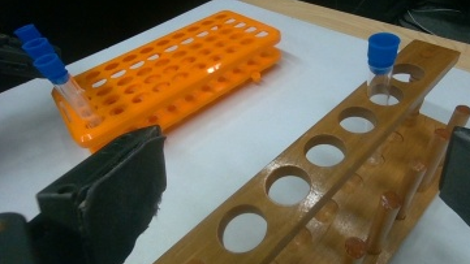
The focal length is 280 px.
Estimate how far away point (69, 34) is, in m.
0.886
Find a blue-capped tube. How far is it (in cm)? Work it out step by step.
Location: (48, 63)
Opposite edges: (42, 56), (99, 121)
Span in the image = √((99 - 42)² + (121 - 56)²) = 86 px
Actual span ≈ 6.8 cm
Depth = focal length · actual span / span in the image = 280 · 6.8 / 86 = 22.1 cm
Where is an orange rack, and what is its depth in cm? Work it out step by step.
Location: (151, 86)
Opposite edges: (68, 125), (277, 32)
Span in the image = √((277 - 68)² + (125 - 32)²) = 229 px
Actual span ≈ 23.7 cm
Depth = focal length · actual span / span in the image = 280 · 23.7 / 229 = 29.0 cm
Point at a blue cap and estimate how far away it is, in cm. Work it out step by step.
Location: (383, 40)
Opposite edges: (381, 73), (384, 32)
Span in the image = √((384 - 381)² + (73 - 32)²) = 41 px
Actual span ≈ 2.3 cm
Depth = focal length · actual span / span in the image = 280 · 2.3 / 41 = 15.7 cm
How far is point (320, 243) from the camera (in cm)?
18.8
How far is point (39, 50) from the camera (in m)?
0.215
